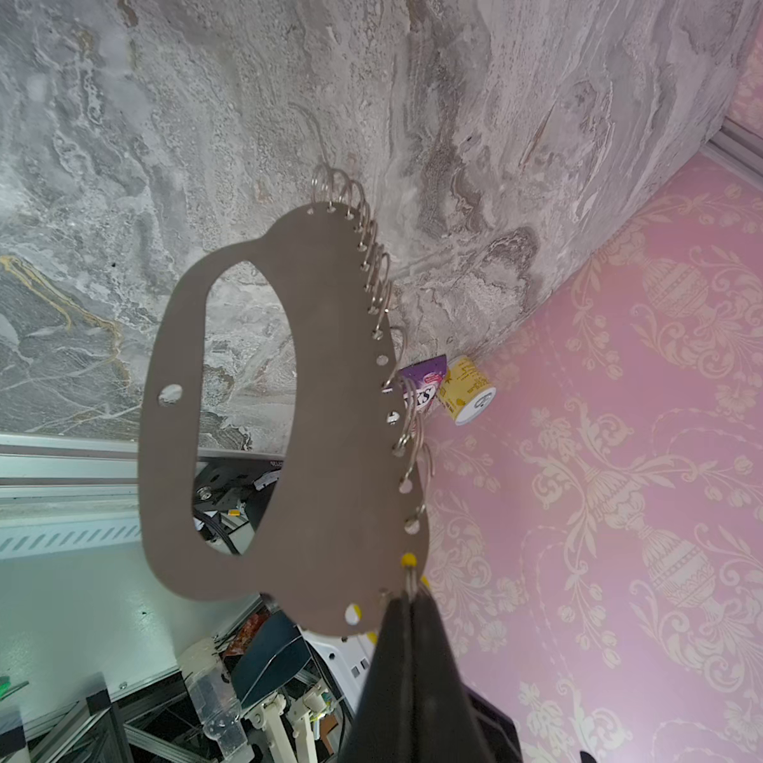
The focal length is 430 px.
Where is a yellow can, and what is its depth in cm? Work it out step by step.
Location: (467, 393)
Opposite edges: (443, 405), (482, 373)
Apparent size = sqrt((482 - 443)^2 + (405 - 373)^2) = 50 px
Physical size: about 6.9 cm
Depth = focal length * physical size / apparent size = 430 * 6.9 / 50 = 59.3 cm
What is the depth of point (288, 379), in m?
0.404
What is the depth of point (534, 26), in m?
0.297
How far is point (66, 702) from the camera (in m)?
0.604
